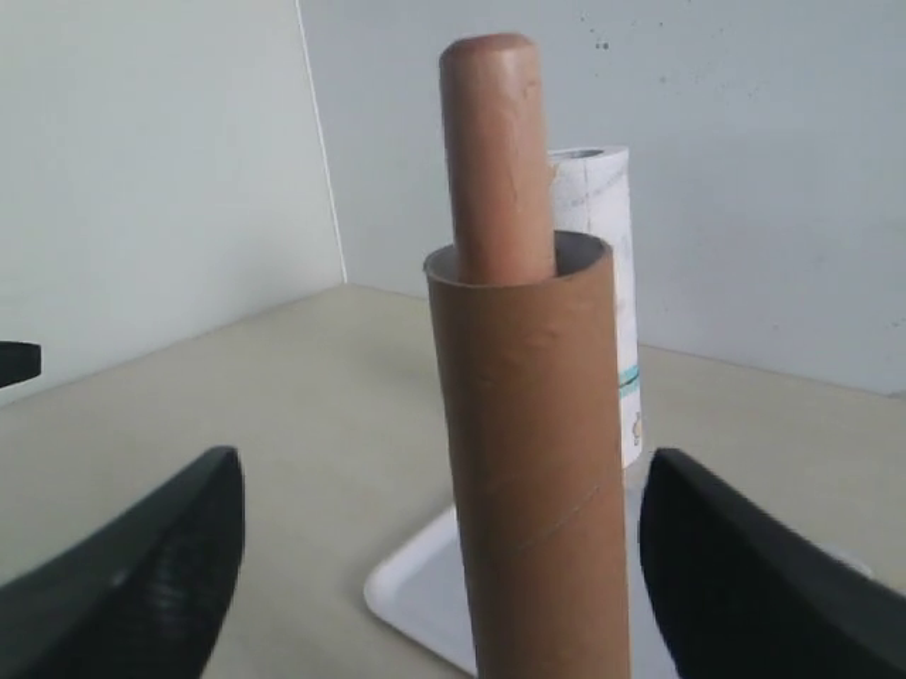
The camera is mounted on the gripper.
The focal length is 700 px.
- Going 0.03 metres along the direction the fingers point: short of the brown tube at (491, 99) still?
- yes
- Going 0.16 metres along the direction the fingers point: short of the paper towel roll still?
- yes
- Lateral shift needed to align the end effector with the paper towel roll?
- right by 0.104 metres
- Does the brown tube at (491, 99) appear on the left or right relative to the tool tip?
- right
- Please tell me how far I should go up or down in the gripper frame to center on the brown tube at (491, 99).
- up by 0.062 metres
